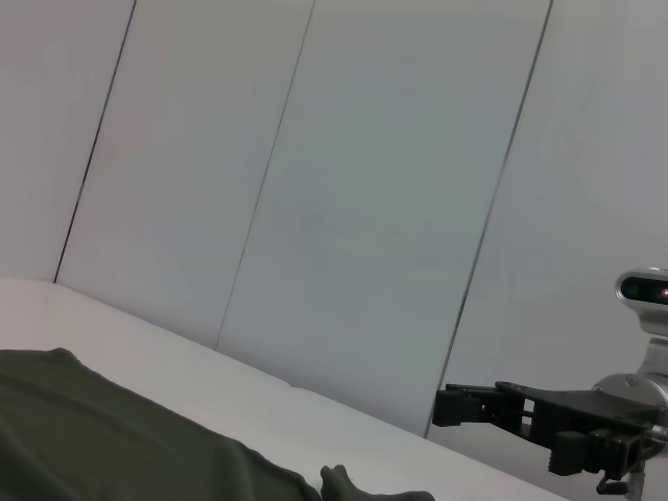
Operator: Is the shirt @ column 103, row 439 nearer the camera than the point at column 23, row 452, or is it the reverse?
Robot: point at column 23, row 452
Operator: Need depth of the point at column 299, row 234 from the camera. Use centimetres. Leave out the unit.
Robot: 101.9
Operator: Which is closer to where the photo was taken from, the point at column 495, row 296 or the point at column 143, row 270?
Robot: point at column 495, row 296
